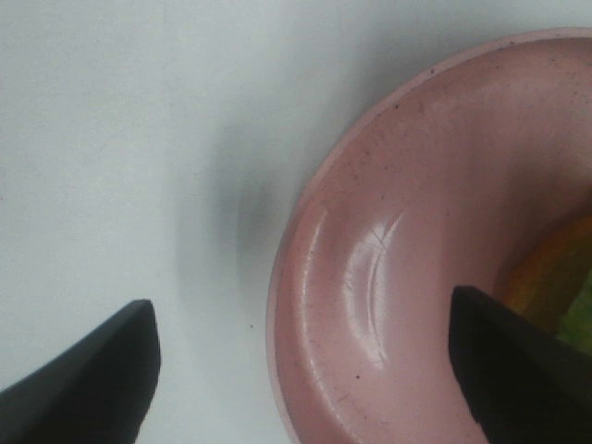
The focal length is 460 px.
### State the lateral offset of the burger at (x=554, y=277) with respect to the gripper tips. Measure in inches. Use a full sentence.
The side-to-side move that centers the gripper on the burger at (x=554, y=277) is 3.7 inches right.

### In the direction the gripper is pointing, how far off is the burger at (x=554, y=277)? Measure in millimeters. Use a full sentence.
Ignoring sideways offset, the burger at (x=554, y=277) is ahead of the fingertips along the gripper's pointing direction by 57 millimeters.

